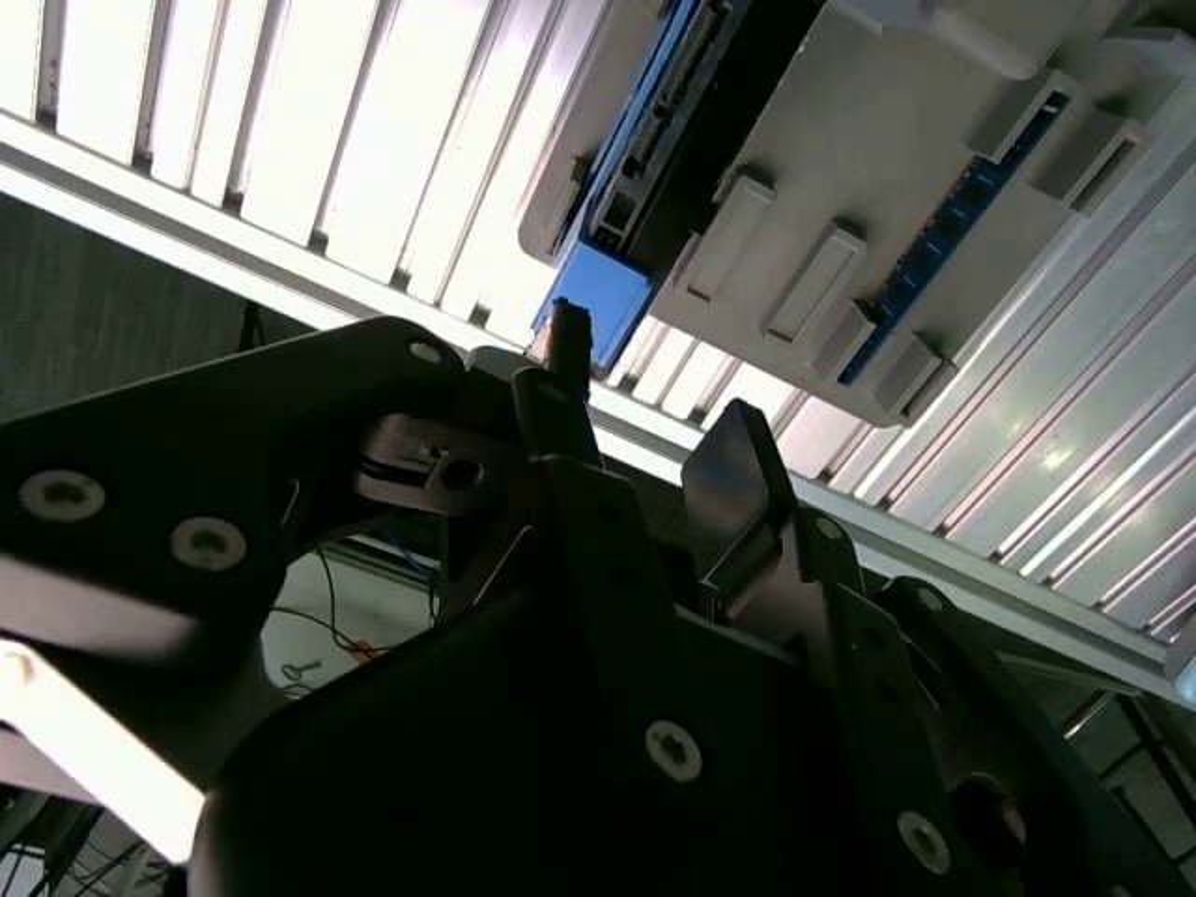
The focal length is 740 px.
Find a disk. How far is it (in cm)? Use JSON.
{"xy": [598, 288], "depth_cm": 17.7}
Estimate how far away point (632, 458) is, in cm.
38.6
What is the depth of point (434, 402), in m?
0.107
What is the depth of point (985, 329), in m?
0.342
